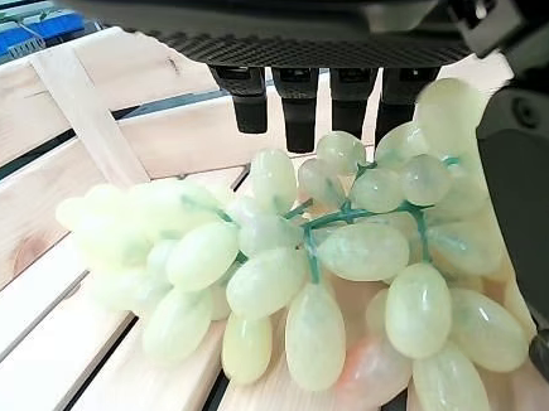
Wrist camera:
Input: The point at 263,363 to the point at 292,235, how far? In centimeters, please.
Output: 4.7 centimeters.
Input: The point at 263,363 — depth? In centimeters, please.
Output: 14.0 centimeters.
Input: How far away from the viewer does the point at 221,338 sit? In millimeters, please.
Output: 159 millimeters.
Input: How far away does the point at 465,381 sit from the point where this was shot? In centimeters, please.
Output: 9.9 centimeters.
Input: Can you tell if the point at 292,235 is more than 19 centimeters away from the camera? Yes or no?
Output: No.
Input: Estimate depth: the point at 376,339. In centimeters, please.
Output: 11.9 centimeters.
